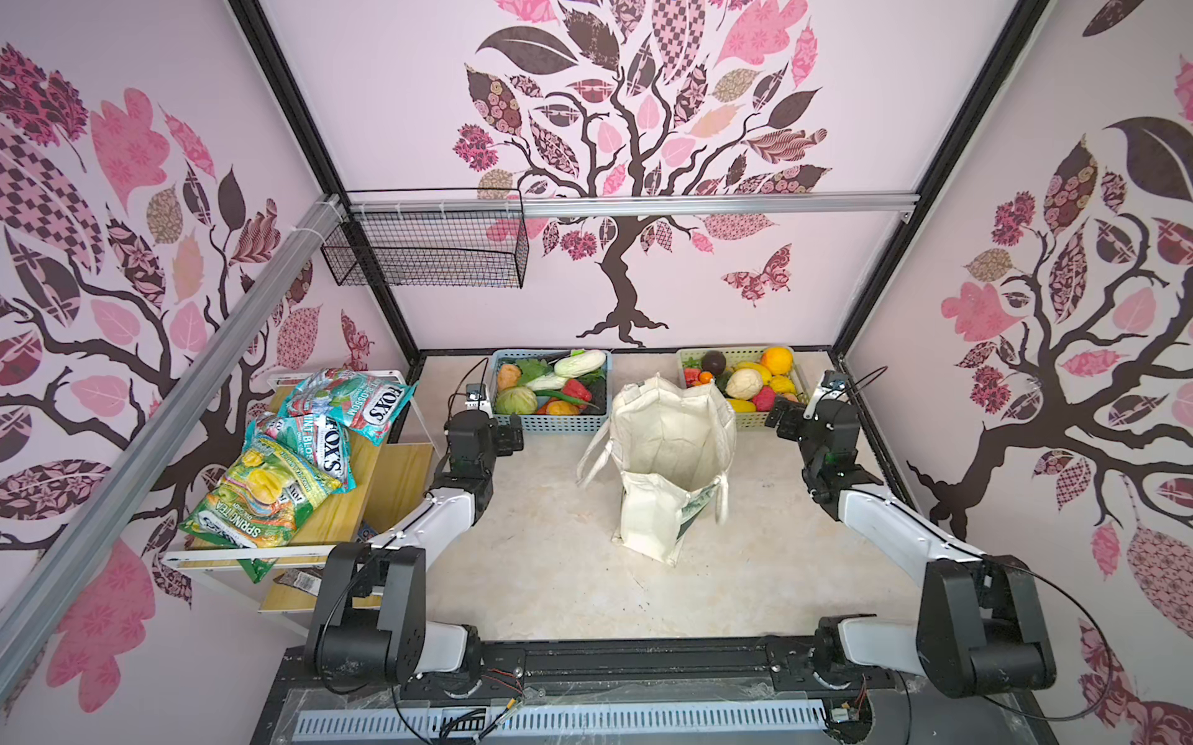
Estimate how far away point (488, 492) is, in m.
0.703
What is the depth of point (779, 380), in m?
1.095
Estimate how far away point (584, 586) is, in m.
0.848
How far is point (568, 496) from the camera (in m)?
0.965
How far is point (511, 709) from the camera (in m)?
0.715
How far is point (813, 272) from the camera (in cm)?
113.0
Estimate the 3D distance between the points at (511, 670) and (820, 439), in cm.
62.5
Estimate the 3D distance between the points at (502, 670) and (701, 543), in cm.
42.3
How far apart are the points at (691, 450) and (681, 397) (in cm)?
21.0
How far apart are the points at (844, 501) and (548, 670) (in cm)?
55.8
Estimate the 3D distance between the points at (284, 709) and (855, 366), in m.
1.421
